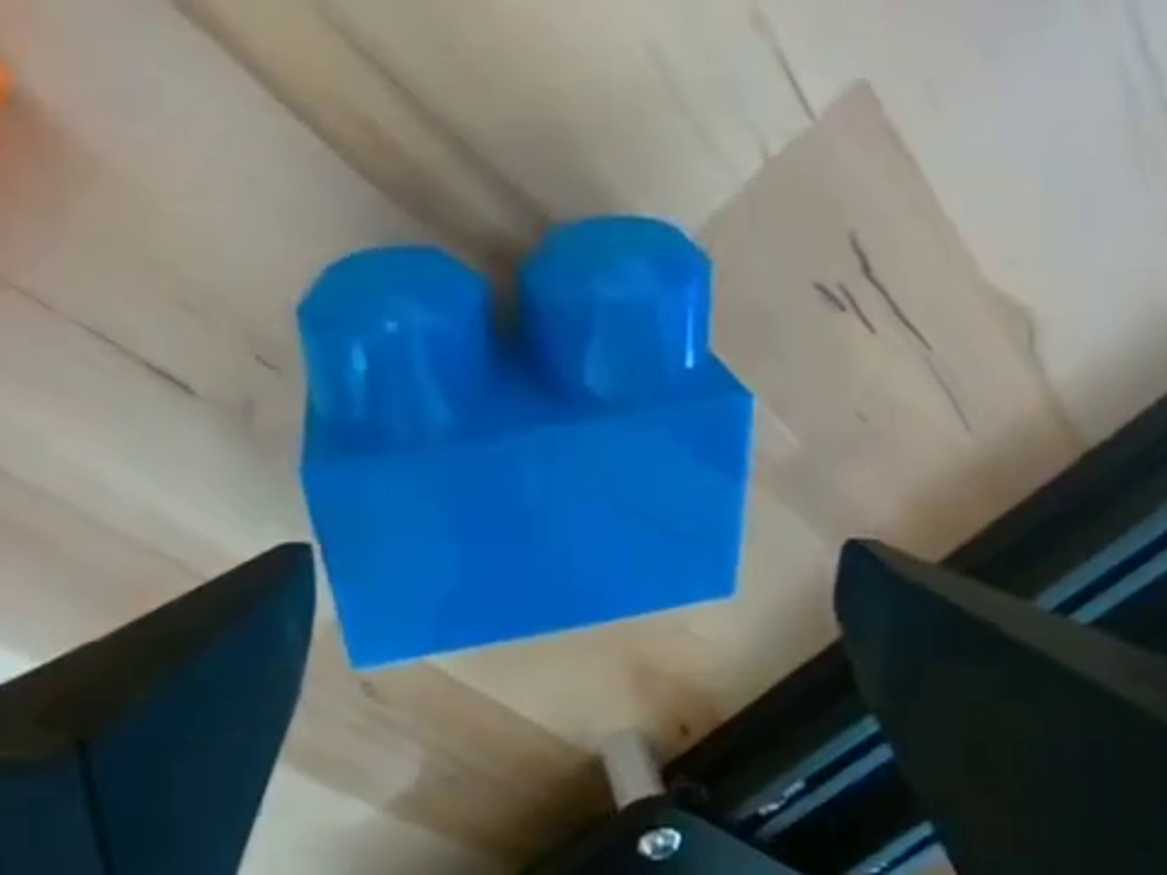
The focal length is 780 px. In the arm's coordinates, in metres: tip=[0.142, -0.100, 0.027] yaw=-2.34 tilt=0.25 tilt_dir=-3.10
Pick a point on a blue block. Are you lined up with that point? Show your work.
Blue block: pixel (521, 463)
Where the gripper would land: (572, 549)
Error right in the image ≈ -0.008 m
Error up in the image ≈ 0.015 m
Image right, in the arm's axes = (cos(yaw), sin(yaw)) = (cos(-2.34), sin(-2.34)) = (-0.696, -0.718)
Image up, in the arm's axes = (-sin(yaw), cos(yaw)) = (0.718, -0.696)
Move = error right × image right + error up × image up = -0.008 × (-0.696, -0.718) + 0.015 × (0.718, -0.696) = (0.016, -0.005) m
Target = tip + move = (0.142, -0.100) + (0.016, -0.005) = (0.158, -0.105) m
Length of the move = √(0.016² + (-0.005)²) = 0.017 m
Lined up (within 0.02 m)? 0.017 < 0.02, so yes
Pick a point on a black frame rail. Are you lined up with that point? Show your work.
Black frame rail: pixel (1080, 560)
Where the gripper would land: (572, 549)
Error right in the image ≈ 0.123 m
Error up in the image ≈ -0.038 m
Image right, in the arm's axes = (cos(yaw), sin(yaw)) = (cos(-2.34), sin(-2.34)) = (-0.696, -0.718)
Image up, in the arm's axes = (-sin(yaw), cos(yaw)) = (0.718, -0.696)
Move = error right × image right + error up × image up = 0.123 × (-0.696, -0.718) + (-0.038) × (0.718, -0.696) = (-0.113, -0.062) m
Target = tip + move = (0.142, -0.100) + (-0.113, -0.062) = (0.029, -0.162) m
Length of the move = √((-0.113)² + (-0.062)²) = 0.129 m
Lined up (within 0.02 m)? 0.129 ≥ 0.02, so no
